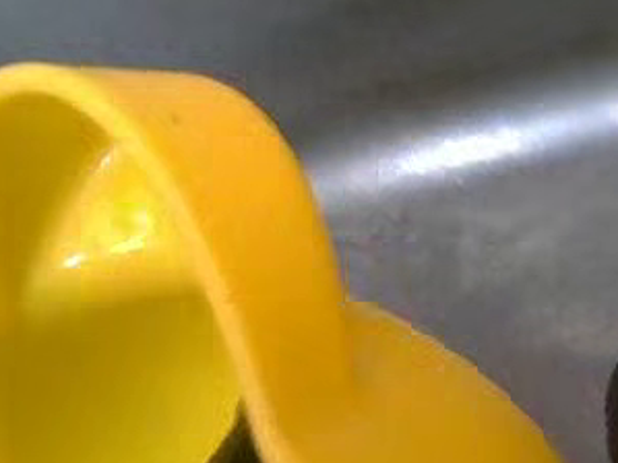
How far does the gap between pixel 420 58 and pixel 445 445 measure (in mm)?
219

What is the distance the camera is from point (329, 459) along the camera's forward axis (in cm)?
6.3

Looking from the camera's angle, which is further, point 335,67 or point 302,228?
point 335,67

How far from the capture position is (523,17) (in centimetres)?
25.9

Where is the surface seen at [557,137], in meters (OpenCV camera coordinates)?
(0.085, -0.033, 0.283)

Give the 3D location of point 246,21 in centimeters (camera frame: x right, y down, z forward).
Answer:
(-1.8, -6.3, 26.3)

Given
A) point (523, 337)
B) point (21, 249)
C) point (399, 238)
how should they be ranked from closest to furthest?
point (21, 249)
point (523, 337)
point (399, 238)

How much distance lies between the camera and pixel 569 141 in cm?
28.1

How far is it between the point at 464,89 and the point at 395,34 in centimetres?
3.2

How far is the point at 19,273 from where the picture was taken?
11.9 centimetres

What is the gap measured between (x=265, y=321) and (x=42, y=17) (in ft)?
0.726

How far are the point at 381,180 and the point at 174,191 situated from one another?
0.775 feet

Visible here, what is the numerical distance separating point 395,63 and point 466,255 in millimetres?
69

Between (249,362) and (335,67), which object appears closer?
(249,362)

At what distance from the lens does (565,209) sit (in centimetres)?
28.0

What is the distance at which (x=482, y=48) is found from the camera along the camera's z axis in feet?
0.881

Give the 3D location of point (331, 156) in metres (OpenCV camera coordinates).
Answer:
(0.009, -0.027, 0.302)

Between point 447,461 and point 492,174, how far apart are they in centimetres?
23.3

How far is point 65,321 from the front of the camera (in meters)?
0.123

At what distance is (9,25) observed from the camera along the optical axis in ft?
0.871

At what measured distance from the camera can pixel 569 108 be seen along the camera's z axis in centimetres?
27.9

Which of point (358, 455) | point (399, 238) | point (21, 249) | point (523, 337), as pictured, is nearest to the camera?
point (358, 455)

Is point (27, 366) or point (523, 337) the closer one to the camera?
point (27, 366)
